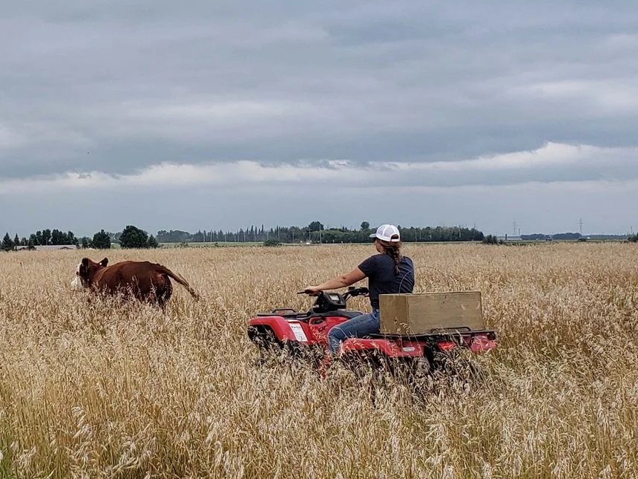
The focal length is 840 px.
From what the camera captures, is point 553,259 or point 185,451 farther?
point 553,259

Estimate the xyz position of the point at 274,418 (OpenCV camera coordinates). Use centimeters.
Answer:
(-31, 113, 546)

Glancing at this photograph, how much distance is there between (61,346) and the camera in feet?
23.8

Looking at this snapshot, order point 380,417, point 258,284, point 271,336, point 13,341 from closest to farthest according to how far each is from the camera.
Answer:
1. point 380,417
2. point 13,341
3. point 271,336
4. point 258,284

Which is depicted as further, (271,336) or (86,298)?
(86,298)

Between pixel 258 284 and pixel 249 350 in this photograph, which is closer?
pixel 249 350

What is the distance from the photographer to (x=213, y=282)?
19749mm

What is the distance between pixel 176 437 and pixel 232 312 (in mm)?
8704

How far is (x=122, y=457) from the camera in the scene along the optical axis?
174 inches

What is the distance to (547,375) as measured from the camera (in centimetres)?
943

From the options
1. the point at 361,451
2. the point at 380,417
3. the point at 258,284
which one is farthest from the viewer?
the point at 258,284

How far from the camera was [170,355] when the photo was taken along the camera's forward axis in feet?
23.2

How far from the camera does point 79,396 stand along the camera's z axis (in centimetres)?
548

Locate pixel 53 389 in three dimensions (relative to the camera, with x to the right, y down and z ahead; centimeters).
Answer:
(-178, 103, 549)

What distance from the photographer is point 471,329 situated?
27.9 ft

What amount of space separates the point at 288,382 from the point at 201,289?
1137 centimetres

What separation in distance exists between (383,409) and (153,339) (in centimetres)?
322

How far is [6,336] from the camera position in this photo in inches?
358

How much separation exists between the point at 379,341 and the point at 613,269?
692 inches

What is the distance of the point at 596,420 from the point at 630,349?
4.44 meters

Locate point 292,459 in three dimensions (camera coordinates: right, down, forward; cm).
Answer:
(-16, 114, 452)

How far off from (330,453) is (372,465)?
1.00 ft

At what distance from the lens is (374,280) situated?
9.44m
